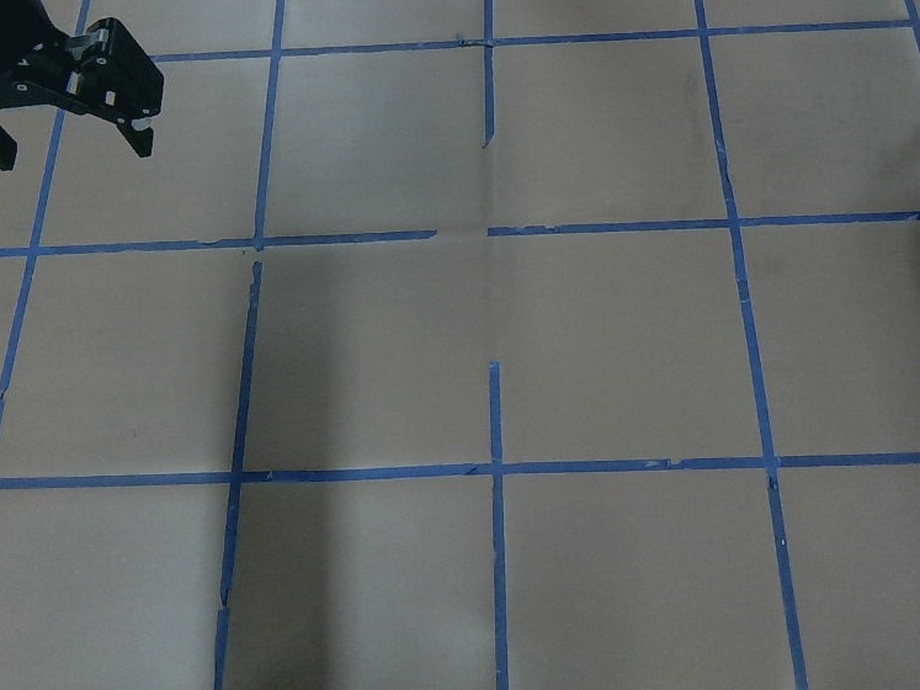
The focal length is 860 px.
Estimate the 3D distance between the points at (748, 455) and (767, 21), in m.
0.491
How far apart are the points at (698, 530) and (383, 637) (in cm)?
28.8
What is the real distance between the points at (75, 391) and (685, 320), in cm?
59.6
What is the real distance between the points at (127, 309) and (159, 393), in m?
0.099
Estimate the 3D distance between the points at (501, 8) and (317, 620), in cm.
67.3
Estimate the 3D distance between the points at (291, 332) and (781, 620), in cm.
51.2
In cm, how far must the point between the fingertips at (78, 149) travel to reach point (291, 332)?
33.4
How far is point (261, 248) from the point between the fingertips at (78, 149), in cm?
34.0
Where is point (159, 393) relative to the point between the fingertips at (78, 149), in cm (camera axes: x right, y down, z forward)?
-4.4, 20.6, 26.7
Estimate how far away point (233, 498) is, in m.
0.785
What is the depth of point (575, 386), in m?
0.812
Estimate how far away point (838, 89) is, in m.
0.934
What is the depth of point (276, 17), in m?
1.008
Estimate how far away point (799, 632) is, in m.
0.717
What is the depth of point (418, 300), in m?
0.860
